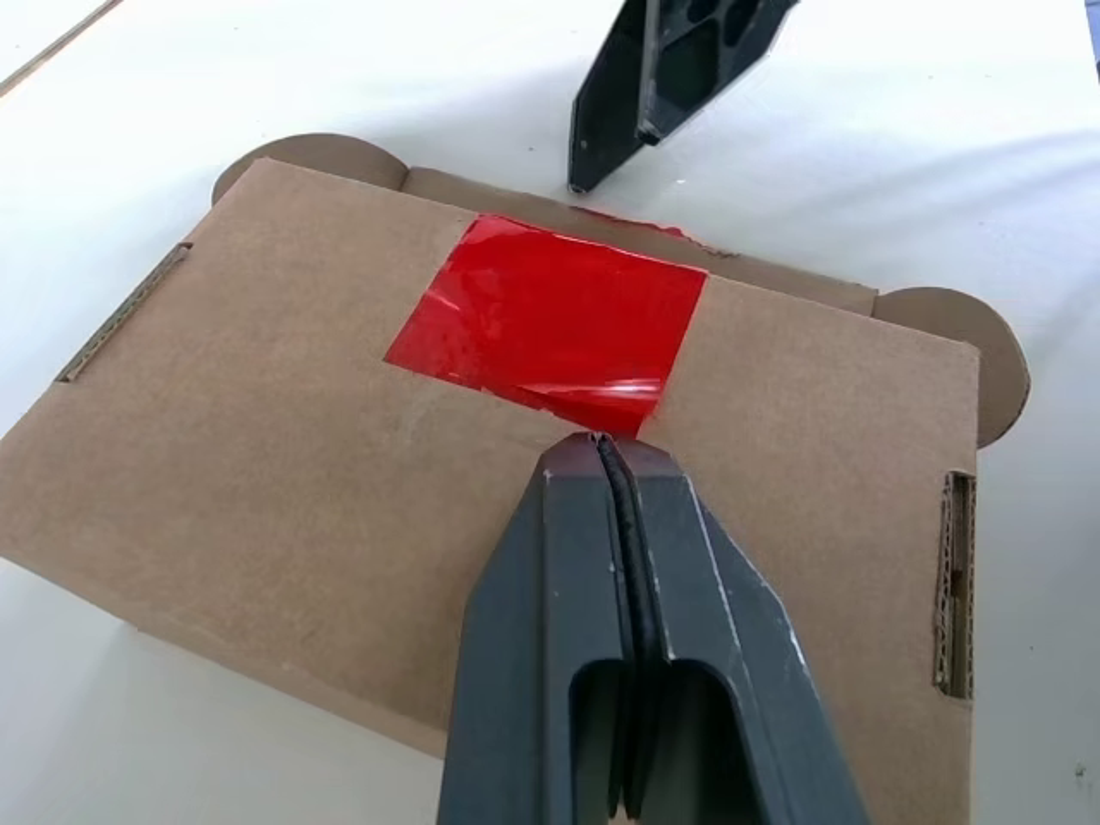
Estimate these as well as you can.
How far should the jaws open to grab the red tape?
[A] 46 mm [B] 101 mm [C] 219 mm
-> A
How much distance separates the camera from the red tape?
[A] 121 mm [B] 25 mm [C] 55 mm [D] 12 mm
-> A
